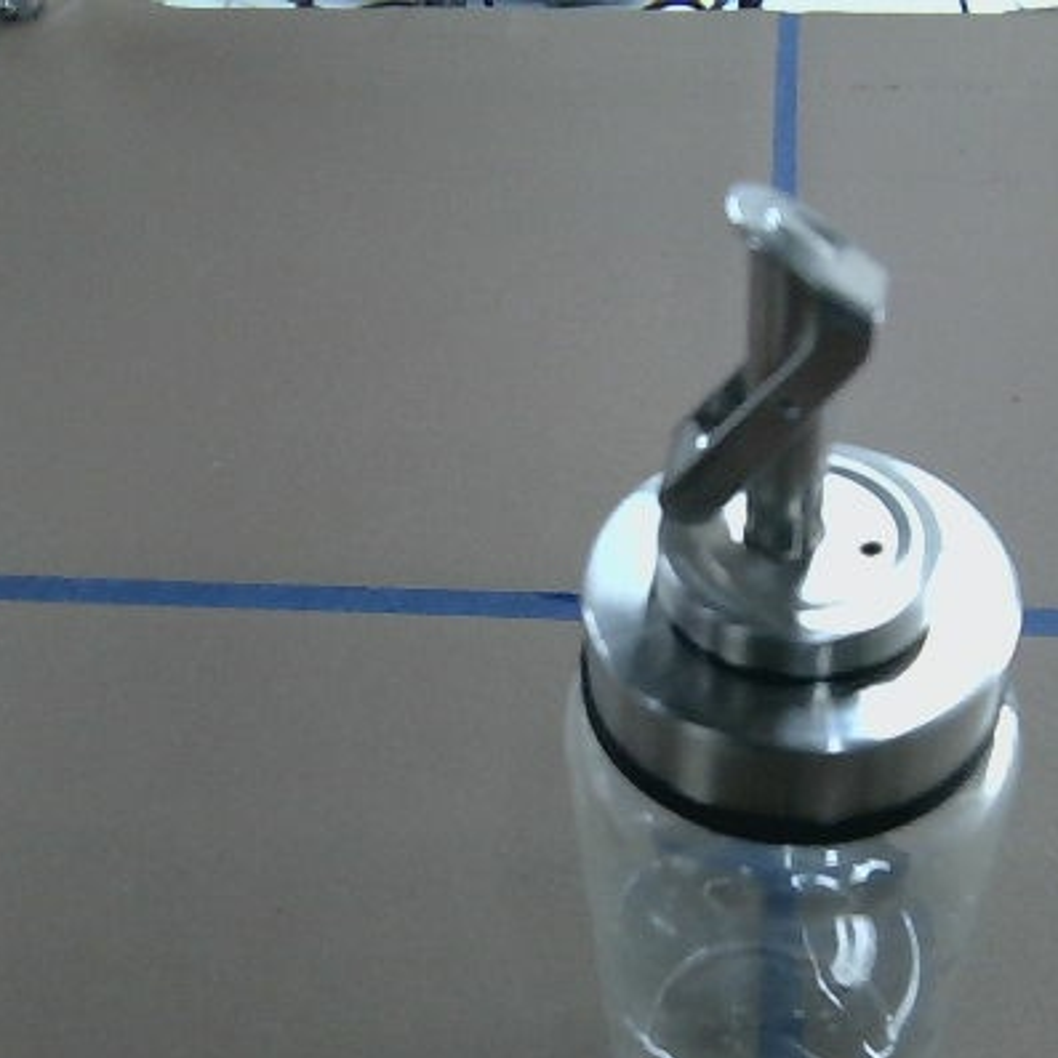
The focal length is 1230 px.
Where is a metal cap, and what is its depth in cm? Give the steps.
Position in the image: (806, 606)
Edge pixels: (661, 477), (1019, 615)
Size in the image = √((1019 − 661)² + (615 − 477)²) = 384 px
Actual size ≈ 4.5 cm
Distance = focal length × actual size / size in the image = 1230 × 4.5 / 384 = 14.4 cm
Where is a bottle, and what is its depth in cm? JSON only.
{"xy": [795, 712], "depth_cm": 13.2}
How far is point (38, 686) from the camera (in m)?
0.35
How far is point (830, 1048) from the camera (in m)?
0.18
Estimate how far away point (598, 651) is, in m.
0.14
